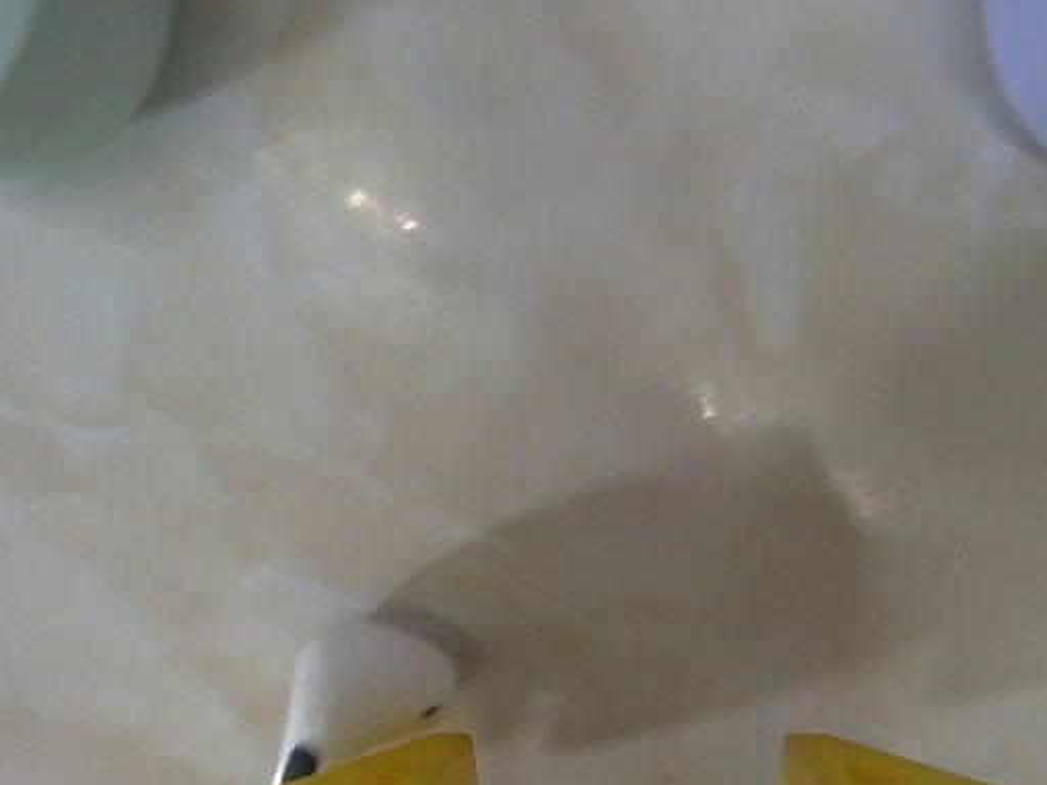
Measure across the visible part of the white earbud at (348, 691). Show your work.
True span: about 1.9 cm
Opposite edges: (288, 710), (450, 661)
Apparent span = sqrt((450 - 288)^2 + (710 - 661)^2) = 169 px
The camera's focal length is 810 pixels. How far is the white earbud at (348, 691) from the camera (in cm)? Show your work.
Distance from the camera = focal length * true span / apparent span = 810 * 1.9 / 169 = 9.1 cm
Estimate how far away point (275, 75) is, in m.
0.07
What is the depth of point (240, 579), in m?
0.09
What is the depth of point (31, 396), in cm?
8.1
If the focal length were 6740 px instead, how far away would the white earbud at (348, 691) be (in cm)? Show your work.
Distance from the camera = focal length * true span / apparent span = 6740 * 1.9 / 169 = 75.8 cm
